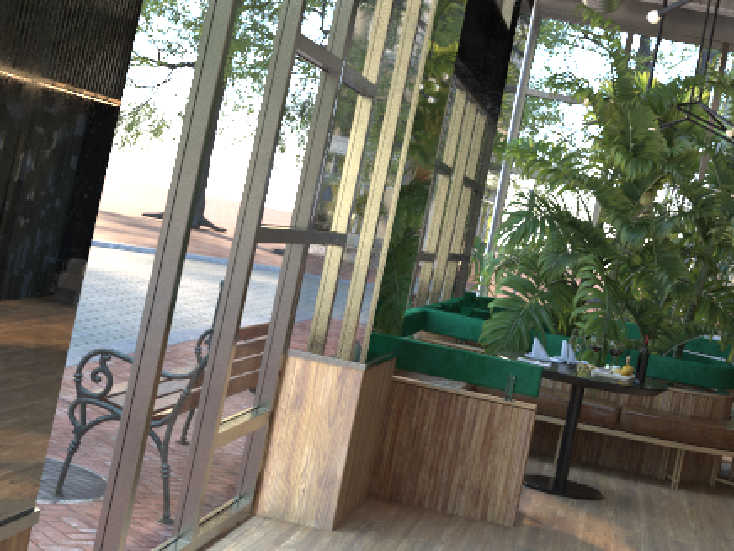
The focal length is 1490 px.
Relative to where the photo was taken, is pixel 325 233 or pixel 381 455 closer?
pixel 325 233

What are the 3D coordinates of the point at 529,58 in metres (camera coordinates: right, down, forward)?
(1.65, -2.21, 15.06)

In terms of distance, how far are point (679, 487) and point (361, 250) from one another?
14.1 ft

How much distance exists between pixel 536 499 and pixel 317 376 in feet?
7.66

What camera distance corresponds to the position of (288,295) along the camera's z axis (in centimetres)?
706

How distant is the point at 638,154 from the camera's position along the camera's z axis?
445 inches

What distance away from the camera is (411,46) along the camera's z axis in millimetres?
7016

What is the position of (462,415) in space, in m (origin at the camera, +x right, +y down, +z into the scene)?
(0.51, 0.73, 8.01)

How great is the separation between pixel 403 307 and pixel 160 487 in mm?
2483

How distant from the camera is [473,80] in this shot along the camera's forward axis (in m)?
11.0

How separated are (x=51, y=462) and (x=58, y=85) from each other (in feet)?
6.49

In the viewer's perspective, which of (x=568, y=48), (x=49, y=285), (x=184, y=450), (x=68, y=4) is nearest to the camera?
(x=68, y=4)

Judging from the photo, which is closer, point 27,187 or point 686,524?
point 27,187

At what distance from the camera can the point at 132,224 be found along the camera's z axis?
15.7 feet

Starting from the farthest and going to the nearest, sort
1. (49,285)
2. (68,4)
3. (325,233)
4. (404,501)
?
1. (404,501)
2. (325,233)
3. (49,285)
4. (68,4)

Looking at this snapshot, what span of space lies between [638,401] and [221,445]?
16.7 ft

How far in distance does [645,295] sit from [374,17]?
16.1ft

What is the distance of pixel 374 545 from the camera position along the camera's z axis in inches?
275

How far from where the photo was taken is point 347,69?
7.07 meters

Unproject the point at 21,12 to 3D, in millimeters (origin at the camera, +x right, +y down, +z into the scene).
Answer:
(-592, -451, 2584)

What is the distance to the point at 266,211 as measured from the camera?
6.45 metres

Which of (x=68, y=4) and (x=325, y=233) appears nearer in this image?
(x=68, y=4)

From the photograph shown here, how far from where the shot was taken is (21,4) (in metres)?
2.58
